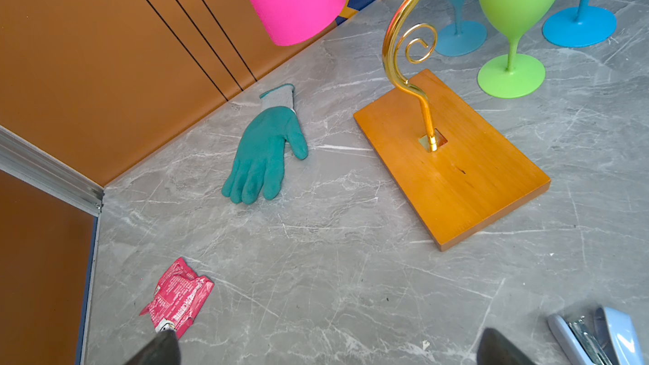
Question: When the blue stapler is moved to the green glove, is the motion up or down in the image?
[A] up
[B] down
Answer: [A] up

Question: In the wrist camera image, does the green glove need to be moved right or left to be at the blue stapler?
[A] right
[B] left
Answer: [A] right

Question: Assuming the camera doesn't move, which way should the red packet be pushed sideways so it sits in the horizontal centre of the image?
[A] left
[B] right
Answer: [B] right

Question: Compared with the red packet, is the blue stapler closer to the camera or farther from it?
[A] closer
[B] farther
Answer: [A] closer

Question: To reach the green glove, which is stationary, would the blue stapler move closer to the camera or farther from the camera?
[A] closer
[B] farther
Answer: [B] farther

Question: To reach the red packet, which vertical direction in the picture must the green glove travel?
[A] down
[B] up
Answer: [A] down

